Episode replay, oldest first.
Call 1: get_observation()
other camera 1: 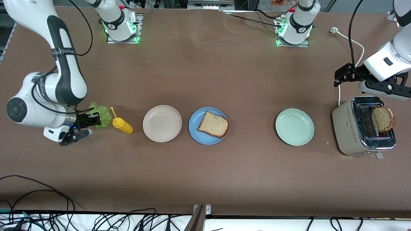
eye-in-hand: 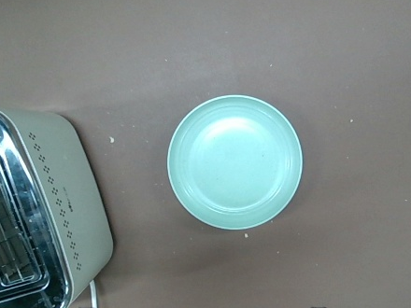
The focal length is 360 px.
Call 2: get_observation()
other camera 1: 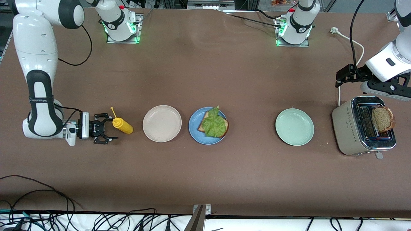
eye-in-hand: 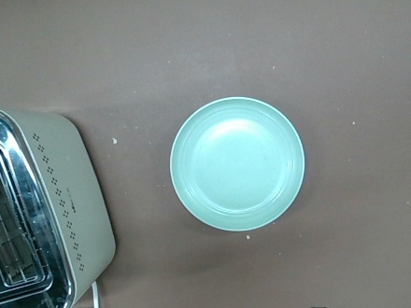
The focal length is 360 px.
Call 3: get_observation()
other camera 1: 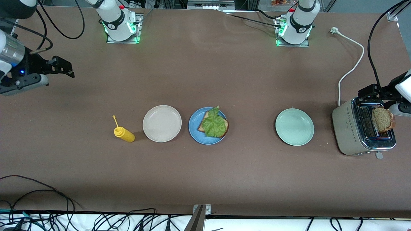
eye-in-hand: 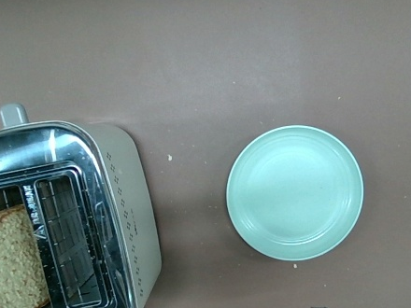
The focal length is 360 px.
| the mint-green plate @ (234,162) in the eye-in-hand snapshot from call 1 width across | 20 centimeters |
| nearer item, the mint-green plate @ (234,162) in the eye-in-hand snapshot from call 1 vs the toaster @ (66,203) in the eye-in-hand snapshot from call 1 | the toaster |
